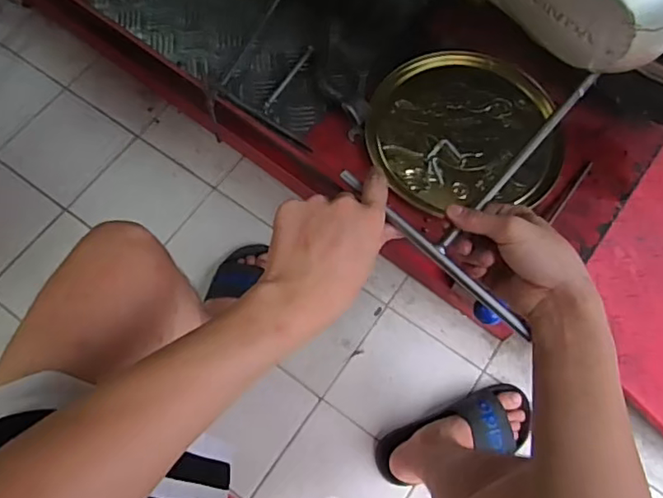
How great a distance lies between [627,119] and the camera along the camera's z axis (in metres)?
0.754

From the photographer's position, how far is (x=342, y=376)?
959 mm

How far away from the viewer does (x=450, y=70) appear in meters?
0.814

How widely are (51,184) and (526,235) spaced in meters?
0.953

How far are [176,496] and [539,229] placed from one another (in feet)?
1.282

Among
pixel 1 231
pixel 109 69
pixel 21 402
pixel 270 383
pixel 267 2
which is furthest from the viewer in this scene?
pixel 109 69

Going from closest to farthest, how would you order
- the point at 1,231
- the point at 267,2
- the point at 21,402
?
1. the point at 21,402
2. the point at 267,2
3. the point at 1,231

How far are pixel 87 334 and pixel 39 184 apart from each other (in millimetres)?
766

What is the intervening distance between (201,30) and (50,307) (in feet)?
1.771

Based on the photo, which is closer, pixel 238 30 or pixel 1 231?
pixel 238 30

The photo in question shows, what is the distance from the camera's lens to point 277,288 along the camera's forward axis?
393 millimetres

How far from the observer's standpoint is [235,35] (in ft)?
2.717

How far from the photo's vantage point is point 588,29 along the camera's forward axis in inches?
20.10

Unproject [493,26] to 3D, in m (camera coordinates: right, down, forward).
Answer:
(0.224, -0.307, 0.788)

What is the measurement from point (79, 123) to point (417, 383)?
82.8cm

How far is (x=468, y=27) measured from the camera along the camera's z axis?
809 millimetres

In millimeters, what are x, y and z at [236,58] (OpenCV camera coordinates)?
(-134, -268, 806)

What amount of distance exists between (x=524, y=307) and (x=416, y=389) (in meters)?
0.535

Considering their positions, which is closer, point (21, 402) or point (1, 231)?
point (21, 402)

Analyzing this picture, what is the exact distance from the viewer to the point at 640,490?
0.376m

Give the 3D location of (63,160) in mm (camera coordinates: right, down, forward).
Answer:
(-519, -172, 1106)

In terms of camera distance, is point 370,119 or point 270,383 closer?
point 370,119

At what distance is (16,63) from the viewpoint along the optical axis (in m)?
1.193
